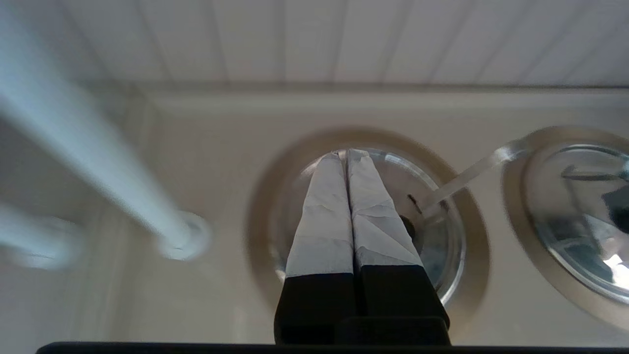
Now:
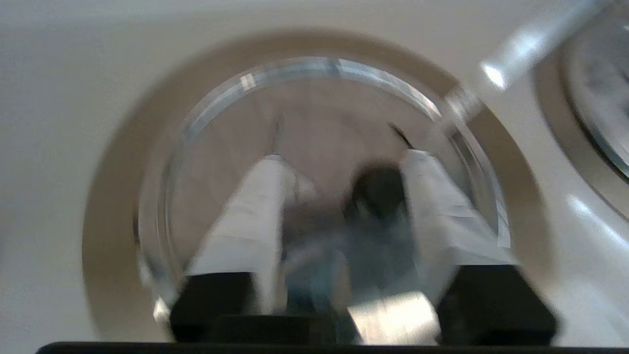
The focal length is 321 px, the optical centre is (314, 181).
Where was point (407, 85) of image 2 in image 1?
[423, 174]
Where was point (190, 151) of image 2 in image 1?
[297, 194]
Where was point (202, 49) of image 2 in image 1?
[308, 135]
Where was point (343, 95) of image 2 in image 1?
[385, 175]
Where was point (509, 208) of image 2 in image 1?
[470, 257]
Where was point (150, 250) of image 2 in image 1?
[275, 243]
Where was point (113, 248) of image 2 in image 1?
[258, 239]
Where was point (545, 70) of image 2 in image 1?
[516, 175]
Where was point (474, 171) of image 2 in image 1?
[453, 232]
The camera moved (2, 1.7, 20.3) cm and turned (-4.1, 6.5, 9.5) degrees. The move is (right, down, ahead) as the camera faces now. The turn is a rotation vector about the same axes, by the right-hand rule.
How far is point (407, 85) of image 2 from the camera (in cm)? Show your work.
Same point in image 1: (423, 174)
Lens distortion: small
Corrected for the turn = (423, 174) rotated by (4.1, -6.5, -9.5) degrees = (380, 137)
Disparity in y = 137 − 85 = 52 px
Pixels from centre = 137 − 181 = -44 px
Depth = (focal length × move down − pixels from centre × move ahead) / disparity = (321 × 1.7 − (-44) × 20.3) / 52 = (545.7 − (-893.2)) / 52 = 1438.9 / 52 = 27.7 cm
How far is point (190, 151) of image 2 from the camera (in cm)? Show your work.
Same point in image 1: (297, 194)
Lens distortion: small
Corrected for the turn = (297, 194) rotated by (4.1, -6.5, -9.5) degrees = (261, 177)
Disparity in x = 261 − 190 = 71 px
Pixels from centre = 261 − 314 = -53 px
Depth = (focal length × move right − pixels from centre × move ahead) / disparity = (321 × 2 − (-53) × 20.3) / 71 = (642 − (-1075.9)) / 71 = 1717.9 / 71 = 24.2 cm
